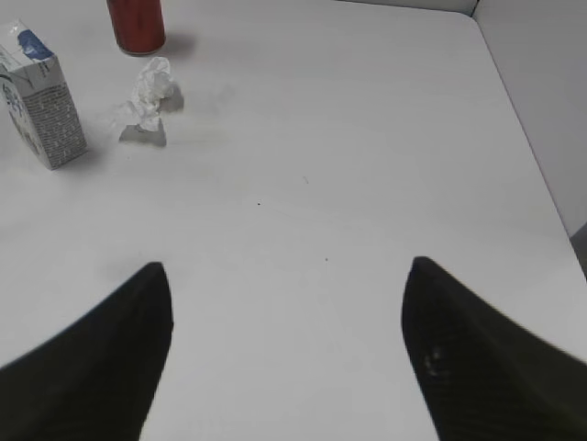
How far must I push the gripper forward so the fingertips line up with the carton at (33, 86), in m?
about 0.255m
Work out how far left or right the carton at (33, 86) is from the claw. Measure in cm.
left 19.0cm
